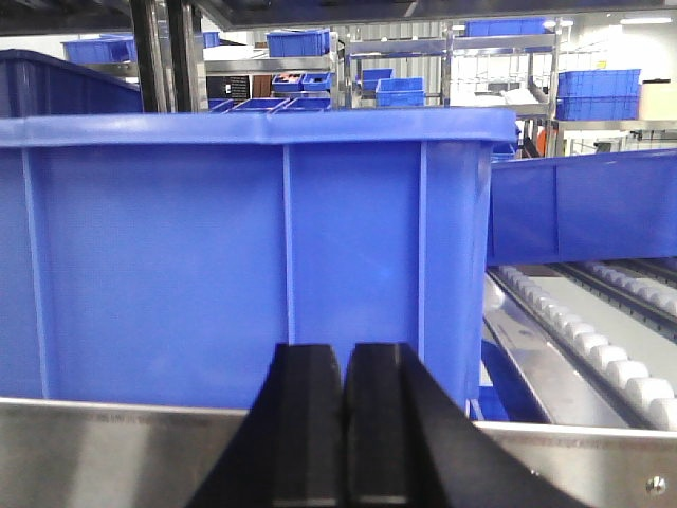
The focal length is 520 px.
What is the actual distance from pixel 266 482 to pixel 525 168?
855mm

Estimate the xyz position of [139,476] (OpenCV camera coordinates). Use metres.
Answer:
(-0.104, 0.126, 0.276)

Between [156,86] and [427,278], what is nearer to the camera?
[427,278]

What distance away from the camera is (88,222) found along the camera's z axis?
275 millimetres

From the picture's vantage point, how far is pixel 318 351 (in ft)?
0.352

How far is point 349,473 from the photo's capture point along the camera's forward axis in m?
0.076

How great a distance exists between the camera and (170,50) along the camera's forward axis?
3.138ft

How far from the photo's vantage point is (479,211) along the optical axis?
0.873ft

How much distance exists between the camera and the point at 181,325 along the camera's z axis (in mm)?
280

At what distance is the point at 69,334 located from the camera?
28.8 cm

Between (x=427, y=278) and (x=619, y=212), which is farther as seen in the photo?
(x=619, y=212)

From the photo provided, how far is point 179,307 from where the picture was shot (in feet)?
0.914

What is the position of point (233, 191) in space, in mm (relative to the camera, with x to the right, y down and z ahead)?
(-52, -23, 264)

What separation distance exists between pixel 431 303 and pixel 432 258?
0.023 metres

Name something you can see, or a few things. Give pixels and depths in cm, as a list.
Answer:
- roller track [592, 339]: 47.1 cm
- large blue bin [244, 255]: 27.0 cm

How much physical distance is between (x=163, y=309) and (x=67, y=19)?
0.966m

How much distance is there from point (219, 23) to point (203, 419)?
925 mm
